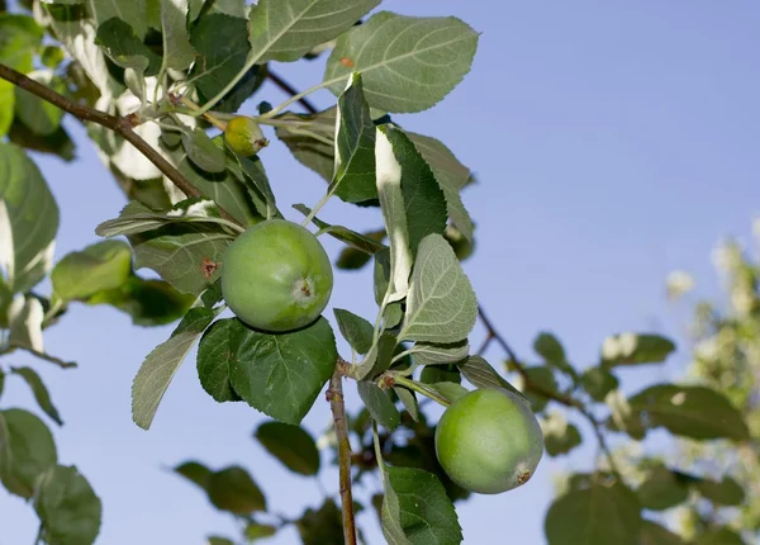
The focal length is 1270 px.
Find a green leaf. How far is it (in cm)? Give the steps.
Pixel: (403, 60)
Opposite edges: (326, 69), (474, 52)
Span in pixels = √((474 − 326)² + (69 − 52)²) = 149 px
Physical span ≈ 7.1 cm
Distance from the camera = focal length × physical span / span in pixels = 1270 × 7.1 / 149 = 60.5 cm
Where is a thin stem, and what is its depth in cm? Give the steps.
Pixel: (418, 388)
Opposite edges: (390, 374), (450, 403)
Span in pixels = √((450 − 390)² + (403 − 374)²) = 67 px
Physical span ≈ 2.8 cm
Distance from the camera = focal length × physical span / span in pixels = 1270 × 2.8 / 67 = 53.1 cm
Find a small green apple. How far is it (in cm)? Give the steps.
Pixel: (276, 276)
Opposite edges: (245, 232), (310, 322)
Span in pixels = √((310 − 245)² + (322 − 232)²) = 111 px
Physical span ≈ 4.3 cm
Distance from the camera = focal length × physical span / span in pixels = 1270 × 4.3 / 111 = 49.2 cm
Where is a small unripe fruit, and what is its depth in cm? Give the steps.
Pixel: (489, 441)
Opposite edges: (436, 435), (542, 448)
Span in pixels = √((542 − 436)² + (448 − 435)²) = 107 px
Physical span ≈ 4.3 cm
Distance from the camera = focal length × physical span / span in pixels = 1270 × 4.3 / 107 = 51.0 cm
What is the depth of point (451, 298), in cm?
49.6
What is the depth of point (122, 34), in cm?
59.9
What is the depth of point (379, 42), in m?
0.608
